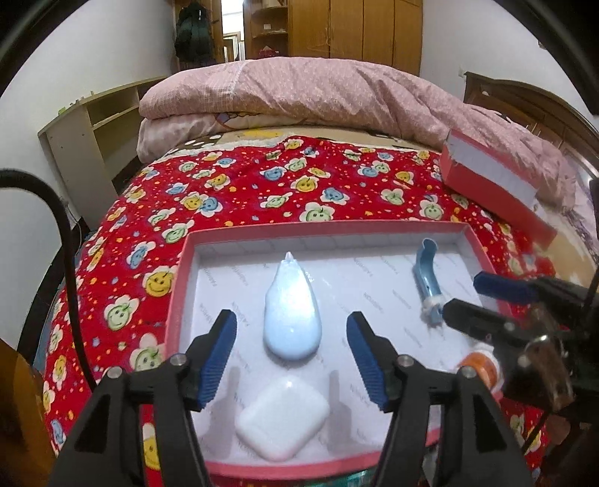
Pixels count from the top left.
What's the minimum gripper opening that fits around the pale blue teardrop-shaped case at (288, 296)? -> 3.8 cm
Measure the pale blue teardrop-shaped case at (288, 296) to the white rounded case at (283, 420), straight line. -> 8.7 cm
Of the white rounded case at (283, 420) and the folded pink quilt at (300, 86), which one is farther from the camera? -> the folded pink quilt
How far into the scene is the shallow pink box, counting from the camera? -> 18.8 cm
